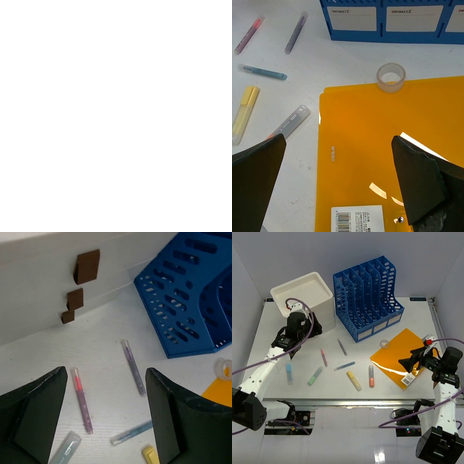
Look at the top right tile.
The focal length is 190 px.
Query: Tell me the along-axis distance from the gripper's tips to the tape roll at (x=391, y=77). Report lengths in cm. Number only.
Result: 19.6
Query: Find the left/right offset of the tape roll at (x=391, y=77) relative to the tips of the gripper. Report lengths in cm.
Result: right: 8.7
